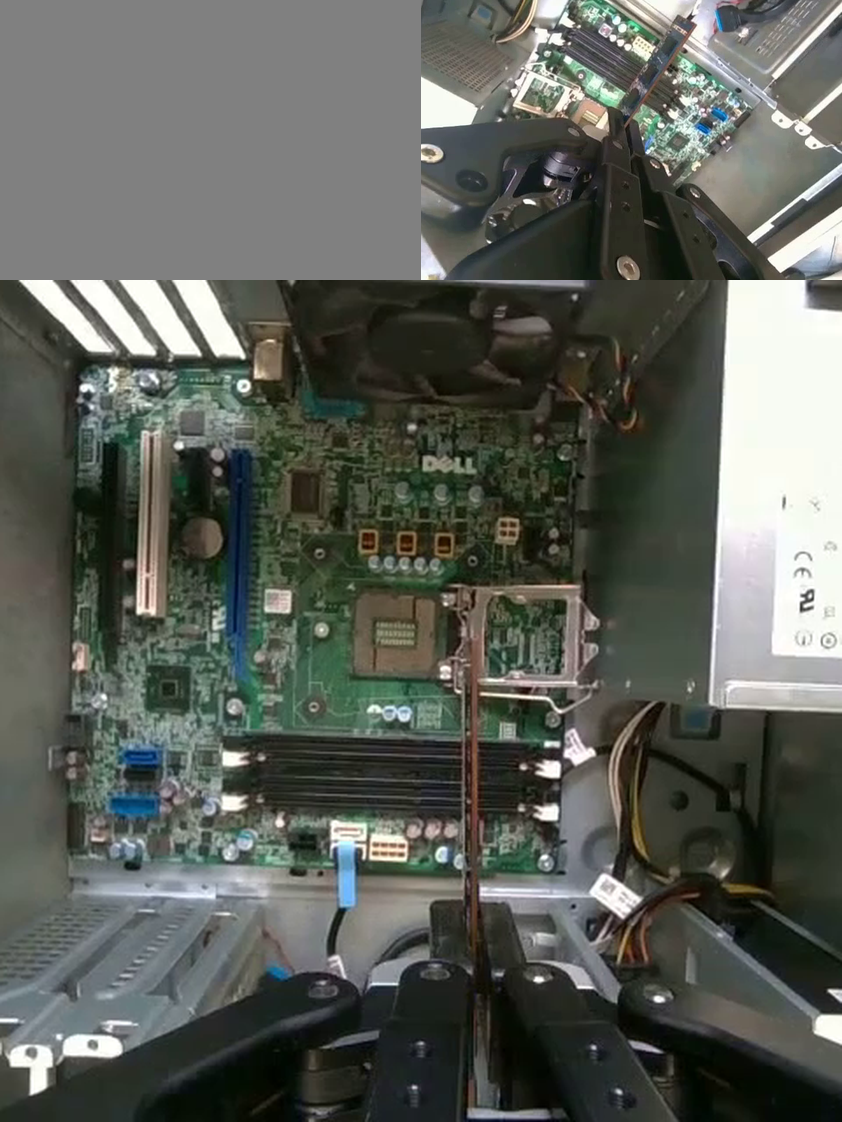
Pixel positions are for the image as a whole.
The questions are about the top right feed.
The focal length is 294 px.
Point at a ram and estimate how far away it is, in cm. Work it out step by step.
Pixel: (656, 62)
Edges: (624, 113), (687, 20)
Size in pixels = √((687 − 624)² + (113 − 20)²) = 112 px
True size ≈ 5.5 cm
Distance = focal length × true size / size in pixels = 294 × 5.5 / 112 = 14.4 cm
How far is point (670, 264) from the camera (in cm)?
7.7
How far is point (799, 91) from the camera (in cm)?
30.9
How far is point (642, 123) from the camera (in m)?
0.360
